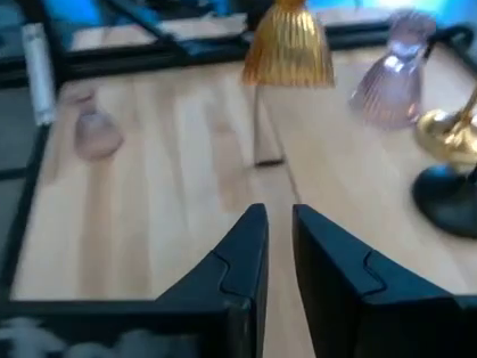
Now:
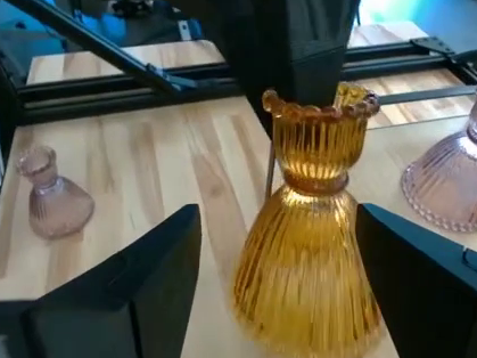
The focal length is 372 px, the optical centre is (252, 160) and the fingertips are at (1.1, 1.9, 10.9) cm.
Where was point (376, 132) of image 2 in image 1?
[340, 68]
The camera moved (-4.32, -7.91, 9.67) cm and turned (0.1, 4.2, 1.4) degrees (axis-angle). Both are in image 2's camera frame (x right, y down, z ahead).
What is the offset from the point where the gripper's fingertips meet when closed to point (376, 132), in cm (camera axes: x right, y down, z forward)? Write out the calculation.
Match in image 1: (340, 68)
Lens distortion: small
With the camera's turn undone = (340, 68) rotated by (-0.1, -4.2, -1.4) degrees = (309, 68)
Shift in x = 309 - 376 = -67 px
Pixels from centre = 309 - 252 = 57 px
Depth = (focal length × move right - pixels from centre × move ahead) / shift = (372 × (-4.32) - 57 × 9.67) / (-67) = (-1607.04 - 551.19) / (-67) = -2158.23 / (-67) = 32.2 cm
Right of the camera = (x - centre x) × depth / focal length = (376 - 252) × 32.2 / 372 = 10.7 cm
Down from the camera = (y - centre y) × depth / focal length = (132 - 160) × 32.2 / 372 = -2.4 cm
Offset = (right, down, depth) - fingertips = (10.7, -2.4, 32.2) - (1.1, 1.9, 10.9) = (9.6, -4.3, 21.3) cm
If I closed now, would that point be between the fingertips? no
